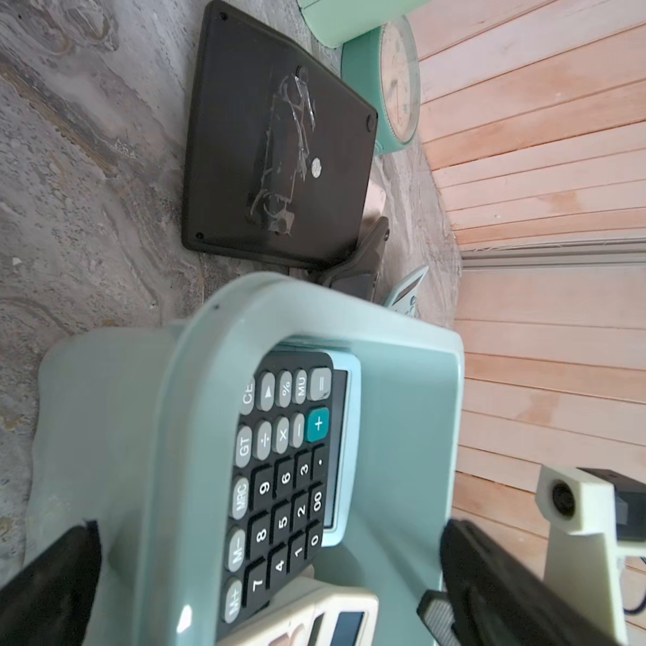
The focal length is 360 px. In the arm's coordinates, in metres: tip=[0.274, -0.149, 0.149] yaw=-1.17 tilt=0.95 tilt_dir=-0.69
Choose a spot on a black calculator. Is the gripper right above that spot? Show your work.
Black calculator: pixel (292, 407)
Going straight down, the gripper lands at: (57, 425)
Offset right in the image ≈ 0.075 m
Offset up in the image ≈ 0.007 m
Image right, in the arm's axes = (cos(yaw), sin(yaw)) = (cos(-1.17), sin(-1.17)) = (0.390, -0.921)
Image up, in the arm's axes = (-sin(yaw), cos(yaw)) = (0.921, 0.390)
Move = offset right × image right + offset up × image up = 0.075 × (0.390, -0.921) + 0.007 × (0.921, 0.390) = (0.036, -0.066) m
Goal = tip + move = (0.274, -0.149) + (0.036, -0.066) = (0.310, -0.215) m
Length of the move = √(0.036² + (-0.066)²) = 0.075 m
Lined up (within 0.02 m)? 0.075 ≥ 0.02, so no
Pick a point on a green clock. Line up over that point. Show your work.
Green clock: pixel (378, 57)
Going straight down, the gripper lands at: (57, 425)
Offset right in the image ≈ 0.268 m
Offset up in the image ≈ 0.268 m
Image right, in the arm's axes = (cos(yaw), sin(yaw)) = (cos(-1.17), sin(-1.17)) = (0.390, -0.921)
Image up, in the arm's axes = (-sin(yaw), cos(yaw)) = (0.921, 0.390)
Move = offset right × image right + offset up × image up = 0.268 × (0.390, -0.921) + 0.268 × (0.921, 0.390) = (0.351, -0.142) m
Goal = tip + move = (0.274, -0.149) + (0.351, -0.142) = (0.625, -0.291) m
Length of the move = √(0.351² + (-0.142)²) = 0.379 m
Lined up to begin with (within 0.02 m)? 0.379 ≥ 0.02, so no
